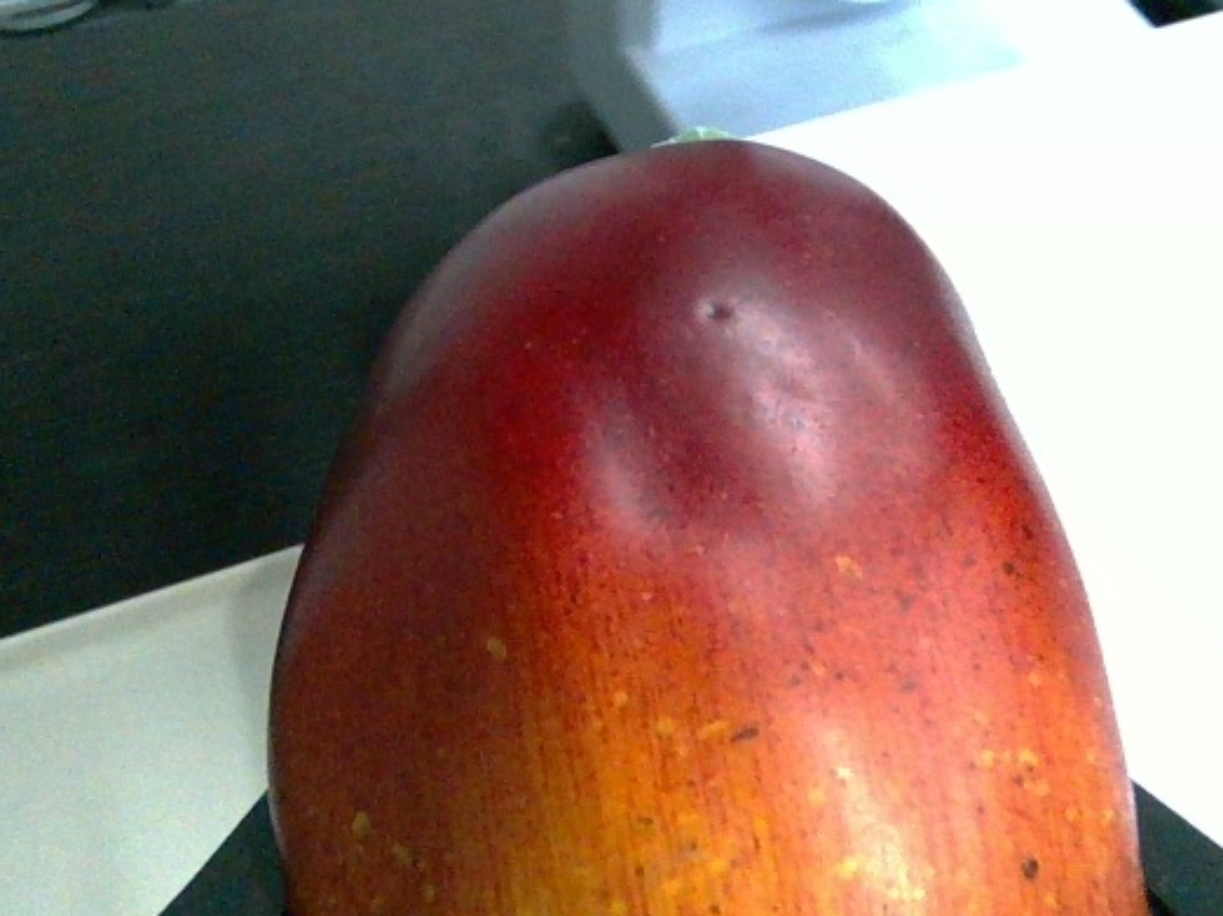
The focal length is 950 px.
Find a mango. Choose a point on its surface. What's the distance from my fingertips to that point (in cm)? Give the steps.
Where the fingertips would meet: pixel (661, 682), depth ≈ 10.0 cm
Mango: pixel (725, 568), depth ≈ 6.3 cm
Ahead = object depth - fingertip depth = 6.3 - 10.0 = -3.7 cm
Right of the fingertips ≈ 0.1 cm
Down from the fingertips ≈ -1.6 cm
Distance = sqrt(ahead^2 + right^2 + down^2) = sqrt((-3.7)^2 + 0.1^2 + (-1.6)^2) = 4.0 cm
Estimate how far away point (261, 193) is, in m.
0.44
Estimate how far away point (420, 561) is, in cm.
6.7
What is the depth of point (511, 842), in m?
0.06
